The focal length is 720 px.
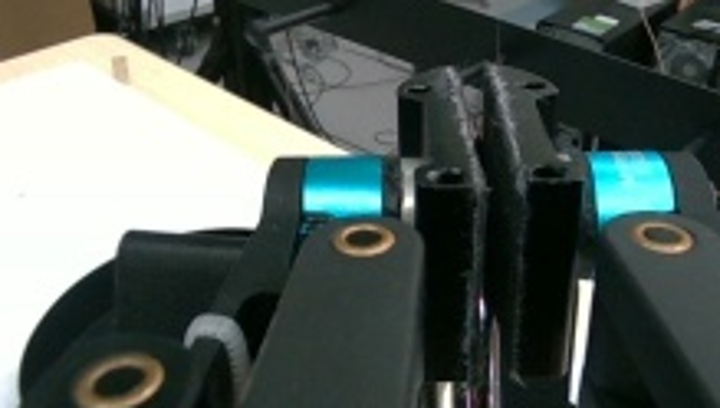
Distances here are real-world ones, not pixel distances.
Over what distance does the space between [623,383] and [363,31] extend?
0.624 ft

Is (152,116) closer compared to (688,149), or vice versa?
(688,149)

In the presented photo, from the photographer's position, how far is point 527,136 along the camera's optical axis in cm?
9.4

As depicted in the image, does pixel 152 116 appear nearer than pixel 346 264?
No

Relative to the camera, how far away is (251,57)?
1.459m

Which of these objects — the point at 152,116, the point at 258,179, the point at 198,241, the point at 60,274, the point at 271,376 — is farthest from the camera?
the point at 152,116

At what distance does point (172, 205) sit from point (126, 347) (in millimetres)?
416

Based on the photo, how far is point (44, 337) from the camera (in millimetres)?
343

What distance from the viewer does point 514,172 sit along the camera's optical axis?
3.48 inches

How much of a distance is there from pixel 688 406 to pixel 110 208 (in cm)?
45.0

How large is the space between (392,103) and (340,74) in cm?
24.4

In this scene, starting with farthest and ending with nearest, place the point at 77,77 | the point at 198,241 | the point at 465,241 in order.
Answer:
the point at 77,77 > the point at 198,241 > the point at 465,241

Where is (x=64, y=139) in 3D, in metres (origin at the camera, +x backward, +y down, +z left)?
(-0.541, -0.048, 0.216)

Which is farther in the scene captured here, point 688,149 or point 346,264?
point 688,149

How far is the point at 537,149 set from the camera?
91 millimetres

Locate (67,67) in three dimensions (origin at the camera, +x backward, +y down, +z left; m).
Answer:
(-0.644, -0.121, 0.256)

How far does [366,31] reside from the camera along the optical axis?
245mm

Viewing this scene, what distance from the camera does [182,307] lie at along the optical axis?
0.295 meters

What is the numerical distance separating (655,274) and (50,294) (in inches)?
15.40

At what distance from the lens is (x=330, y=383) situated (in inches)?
2.26

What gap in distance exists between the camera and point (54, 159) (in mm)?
518

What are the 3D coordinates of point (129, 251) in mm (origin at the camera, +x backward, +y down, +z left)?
(-298, 19, 92)
